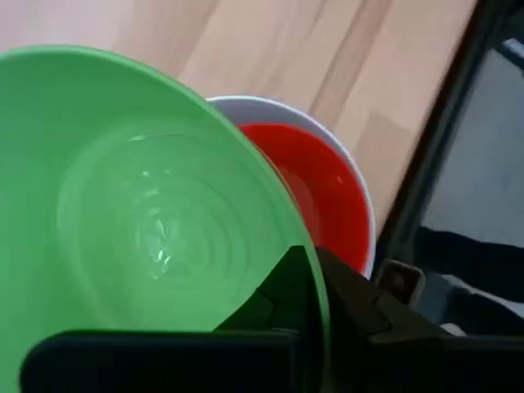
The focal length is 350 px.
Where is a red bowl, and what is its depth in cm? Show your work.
Location: (320, 197)
Endpoints: (279, 124), (366, 259)
Span in pixels = sqrt((366 - 279)**2 + (259 - 124)**2) = 161 px
Real span ~ 10.2 cm
Depth = focal length * real span / span in pixels = 350 * 10.2 / 161 = 22.2 cm
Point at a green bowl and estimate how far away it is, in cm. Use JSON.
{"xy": [118, 218], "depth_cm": 14.0}
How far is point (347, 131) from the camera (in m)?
0.294
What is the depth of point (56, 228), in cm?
14.0
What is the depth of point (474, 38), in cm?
32.9
